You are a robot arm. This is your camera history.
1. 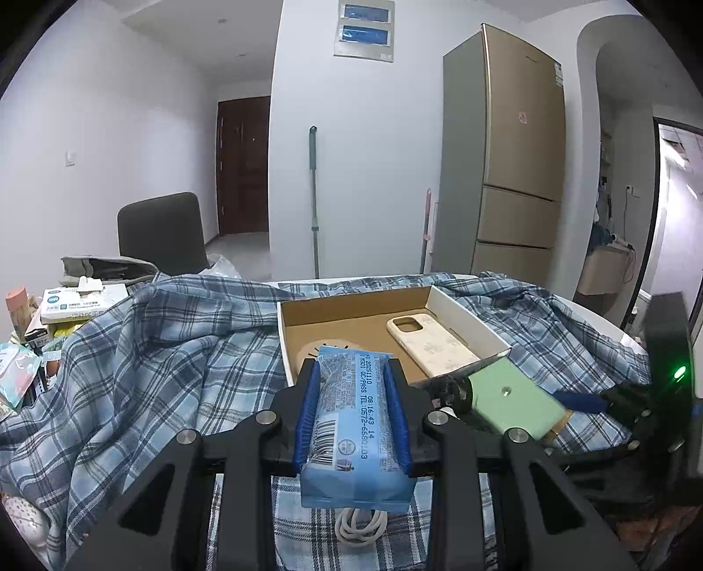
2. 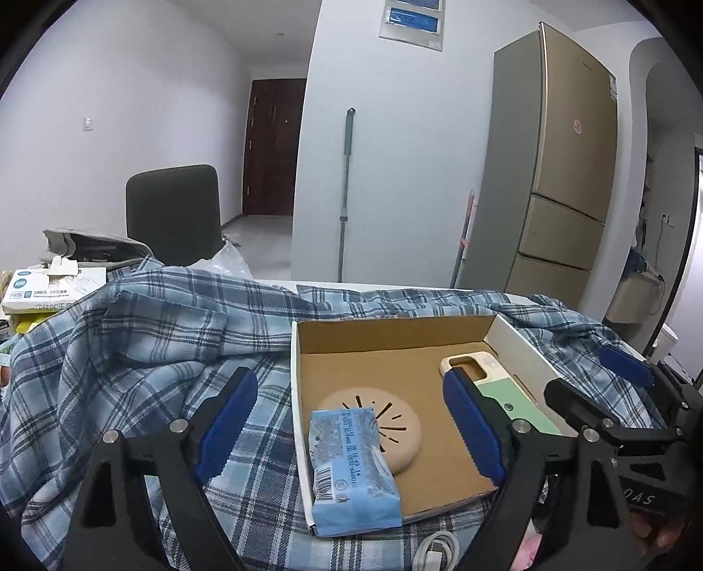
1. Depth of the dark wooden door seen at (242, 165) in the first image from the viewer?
3.42 m
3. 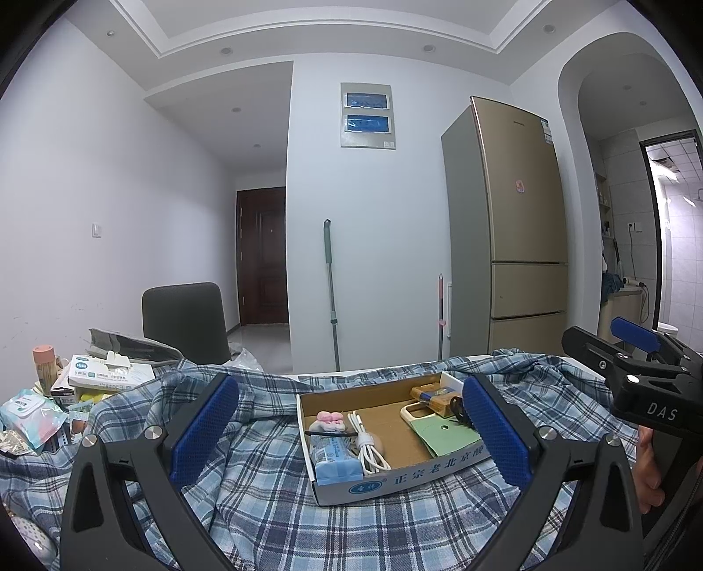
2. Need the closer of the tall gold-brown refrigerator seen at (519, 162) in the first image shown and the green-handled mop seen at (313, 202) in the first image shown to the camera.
the tall gold-brown refrigerator
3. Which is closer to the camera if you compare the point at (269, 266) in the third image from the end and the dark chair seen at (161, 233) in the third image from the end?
the dark chair seen at (161, 233) in the third image from the end
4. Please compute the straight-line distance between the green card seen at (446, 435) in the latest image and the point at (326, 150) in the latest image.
1.55 m
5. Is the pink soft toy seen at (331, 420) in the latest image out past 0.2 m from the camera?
yes
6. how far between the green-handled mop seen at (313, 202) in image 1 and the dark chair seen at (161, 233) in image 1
0.80 m
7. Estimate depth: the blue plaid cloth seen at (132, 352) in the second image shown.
0.18 m
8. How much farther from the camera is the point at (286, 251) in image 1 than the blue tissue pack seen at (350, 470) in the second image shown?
1.35 m
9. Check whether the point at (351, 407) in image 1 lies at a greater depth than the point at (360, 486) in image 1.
yes
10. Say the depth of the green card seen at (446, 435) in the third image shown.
0.28 m
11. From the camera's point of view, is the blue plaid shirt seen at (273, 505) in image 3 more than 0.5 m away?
no
